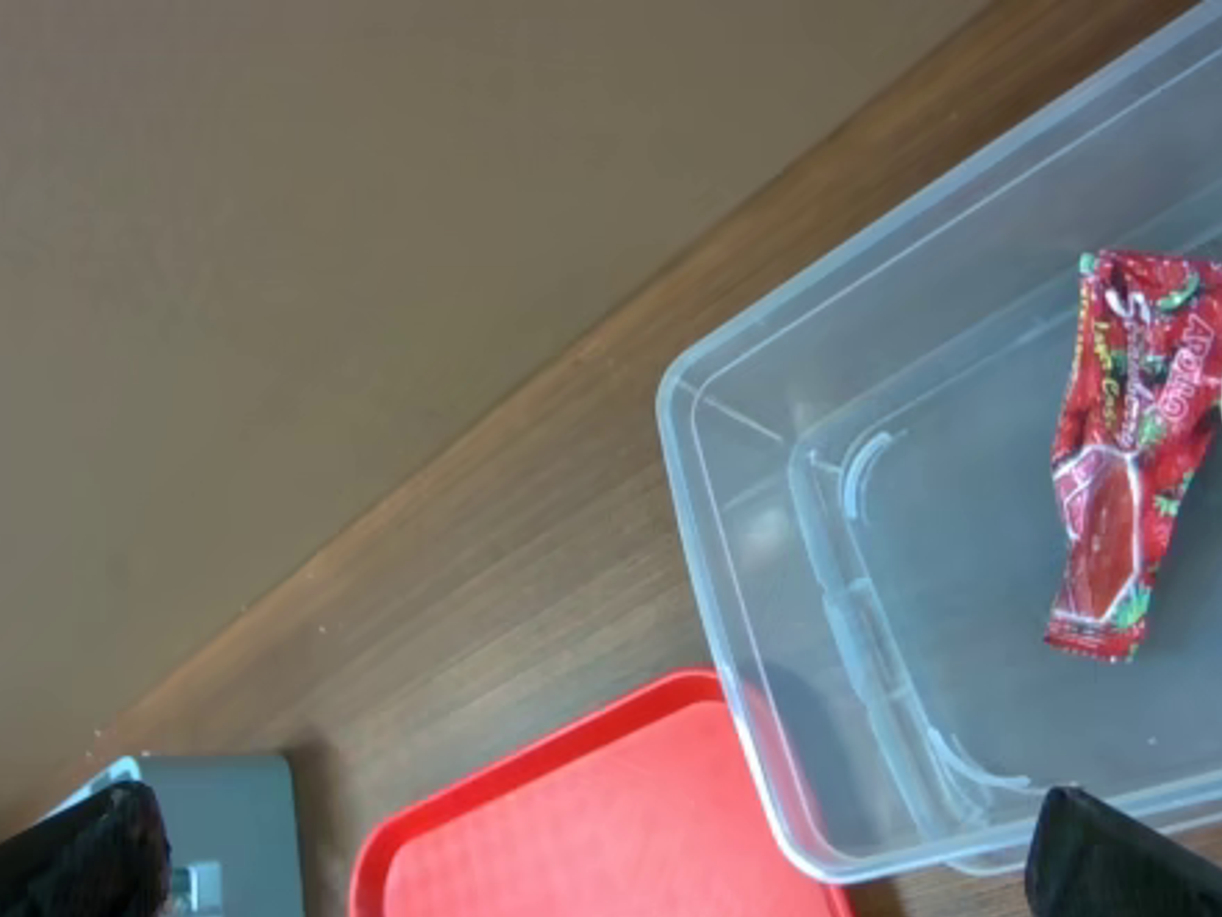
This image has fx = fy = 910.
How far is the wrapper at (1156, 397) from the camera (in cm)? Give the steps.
Real span: about 13.4 cm
Endpoints: (1118, 658), (1177, 257)
Apparent span = sqrt((1177 - 1118)^2 + (658 - 257)^2) = 405 px
Distance = focal length * real span / apparent span = 910 * 13.4 / 405 = 30.1 cm
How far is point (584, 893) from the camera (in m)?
0.426
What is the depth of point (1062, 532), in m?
0.325
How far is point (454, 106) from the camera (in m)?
0.372
